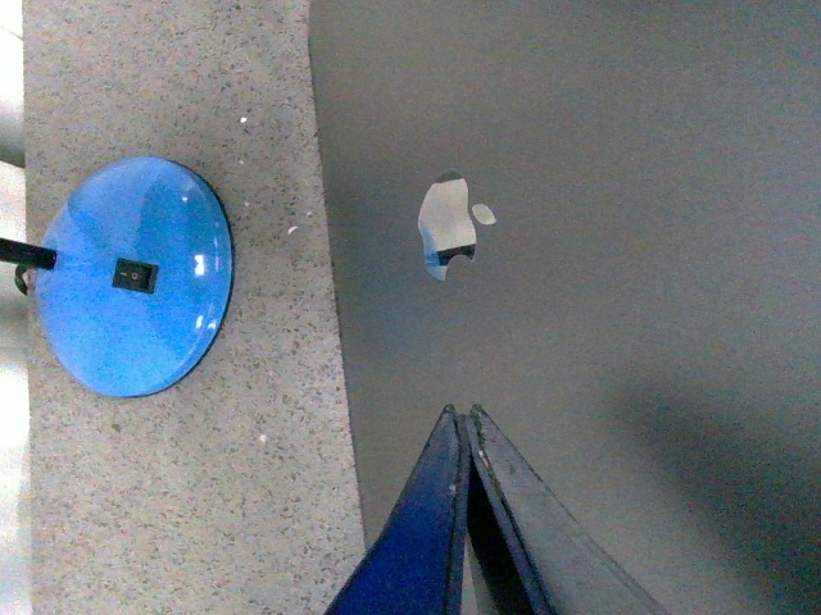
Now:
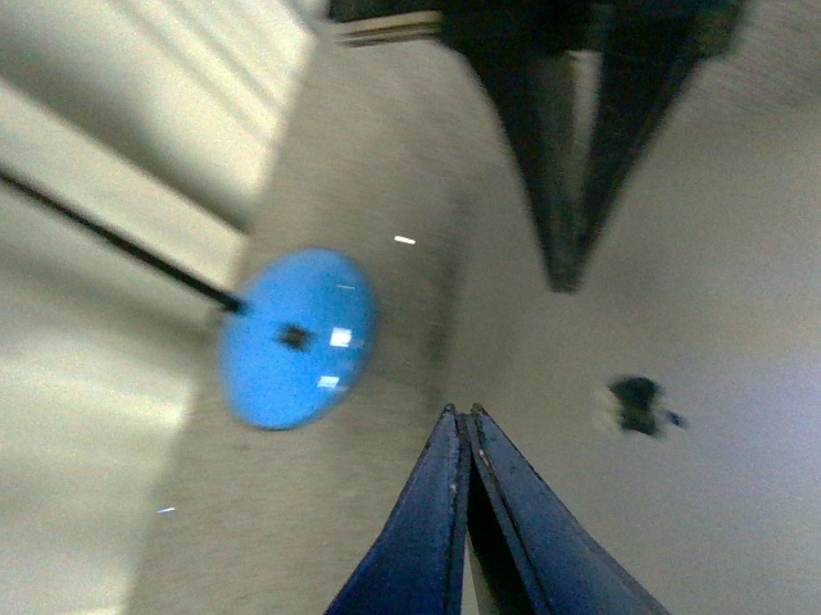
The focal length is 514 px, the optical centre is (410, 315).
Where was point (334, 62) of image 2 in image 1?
out of view
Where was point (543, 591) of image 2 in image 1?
on the gripper
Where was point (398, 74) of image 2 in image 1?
out of view
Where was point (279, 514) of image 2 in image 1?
[189, 485]
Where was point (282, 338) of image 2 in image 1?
[118, 283]
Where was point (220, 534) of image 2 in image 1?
[125, 530]
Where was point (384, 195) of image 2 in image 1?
[193, 69]
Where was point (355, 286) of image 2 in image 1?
[193, 194]
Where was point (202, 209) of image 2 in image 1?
out of view
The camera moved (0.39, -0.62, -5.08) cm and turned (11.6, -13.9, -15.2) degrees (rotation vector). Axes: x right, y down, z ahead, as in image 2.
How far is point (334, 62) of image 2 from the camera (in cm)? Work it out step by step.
Match in image 1: out of view, so can't triangulate
Estimated depth ≈ 49.6 cm
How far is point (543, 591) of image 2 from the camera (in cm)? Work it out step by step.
Match in image 1: it moves with the camera, so can't triangulate
Estimated depth ≈ 6.0 cm
